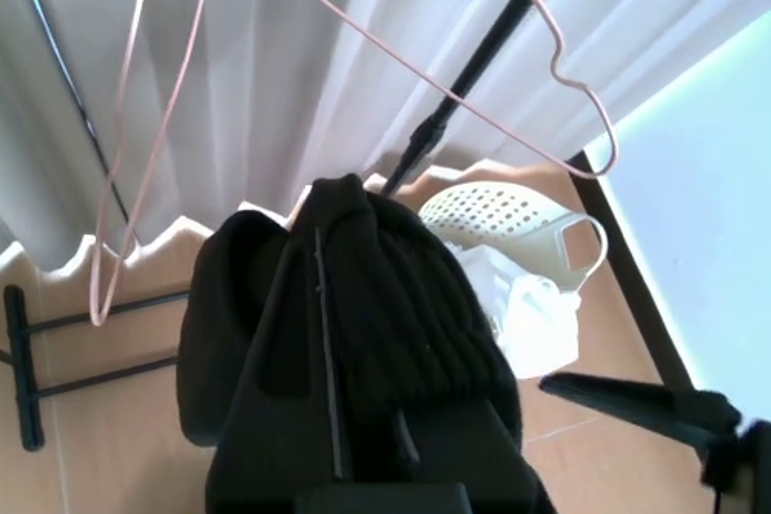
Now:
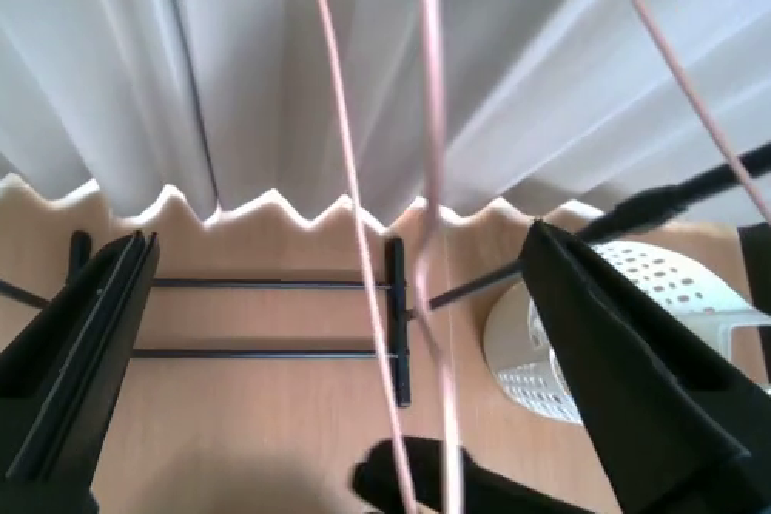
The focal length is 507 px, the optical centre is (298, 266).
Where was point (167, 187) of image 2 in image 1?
[86, 237]
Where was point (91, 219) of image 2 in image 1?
[20, 280]
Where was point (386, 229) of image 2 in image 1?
[286, 219]
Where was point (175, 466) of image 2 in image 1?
[148, 474]
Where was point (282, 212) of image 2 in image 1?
[196, 234]
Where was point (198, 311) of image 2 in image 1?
[137, 332]
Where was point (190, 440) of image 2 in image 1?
[157, 447]
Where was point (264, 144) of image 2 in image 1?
[160, 169]
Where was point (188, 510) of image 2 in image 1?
[170, 509]
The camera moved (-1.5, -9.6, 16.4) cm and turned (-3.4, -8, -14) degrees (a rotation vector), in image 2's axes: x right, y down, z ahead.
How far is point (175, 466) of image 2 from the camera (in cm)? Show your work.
Match in image 1: (148, 474)
Lens distortion: small
Without the rotation = (148, 474) rotated by (3.4, 8, 14) degrees = (185, 402)
Disparity in y = 402 - 466 = -64 px
Pixels from centre = 402 - 266 = 136 px
Depth = (focal length * move down - pixels from centre * move ahead) / disparity = (507 * (-9.6) - 136 * 16.4) / (-64) = (-4867.2 - 2230.4) / (-64) = -7097.6 / (-64) = 110.9 cm
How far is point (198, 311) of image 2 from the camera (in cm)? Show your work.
Match in image 1: (137, 332)
Lens distortion: small
Without the rotation = (137, 332) rotated by (3.4, 8, 14) degrees = (205, 269)
Disparity in y = 269 - 311 = -42 px
Pixels from centre = 269 - 266 = 3 px
Depth = (focal length * move down - pixels from centre * move ahead) / disparity = (507 * (-9.6) - 3 * 16.4) / (-42) = (-4867.2 - 49.2) / (-42) = -4916.4 / (-42) = 117.1 cm
